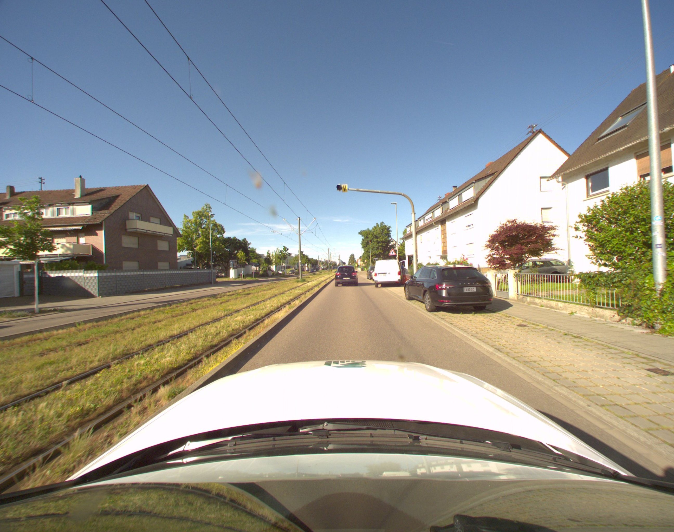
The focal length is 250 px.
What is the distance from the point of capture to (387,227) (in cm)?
6388

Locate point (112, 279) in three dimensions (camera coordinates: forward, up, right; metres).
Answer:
(18.55, -1.10, -16.84)

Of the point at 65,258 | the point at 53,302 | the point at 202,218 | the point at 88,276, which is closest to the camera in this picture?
the point at 53,302

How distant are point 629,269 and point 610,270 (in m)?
0.33

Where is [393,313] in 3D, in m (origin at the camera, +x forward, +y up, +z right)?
(7.90, -1.52, 1.60)

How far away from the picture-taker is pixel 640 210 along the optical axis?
513cm

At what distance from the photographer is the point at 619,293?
5.66 metres

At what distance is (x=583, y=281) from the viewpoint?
21.3 ft

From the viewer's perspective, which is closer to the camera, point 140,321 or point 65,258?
point 140,321

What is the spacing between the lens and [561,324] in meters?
5.64

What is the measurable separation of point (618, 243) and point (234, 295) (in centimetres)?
1610

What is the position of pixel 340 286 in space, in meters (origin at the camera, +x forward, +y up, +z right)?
(19.57, -1.68, -0.11)

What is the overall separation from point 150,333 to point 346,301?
691 centimetres

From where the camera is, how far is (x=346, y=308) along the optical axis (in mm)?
9036

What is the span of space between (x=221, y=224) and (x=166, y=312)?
42028 millimetres

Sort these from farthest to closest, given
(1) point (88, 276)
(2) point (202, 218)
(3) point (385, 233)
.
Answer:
1. (3) point (385, 233)
2. (2) point (202, 218)
3. (1) point (88, 276)

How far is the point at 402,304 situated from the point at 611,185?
11154 mm

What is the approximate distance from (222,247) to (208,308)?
41.8 m

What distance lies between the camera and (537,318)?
634 centimetres

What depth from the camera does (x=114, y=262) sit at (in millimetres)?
25517

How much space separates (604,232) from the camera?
5719 millimetres

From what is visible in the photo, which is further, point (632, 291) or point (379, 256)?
point (379, 256)
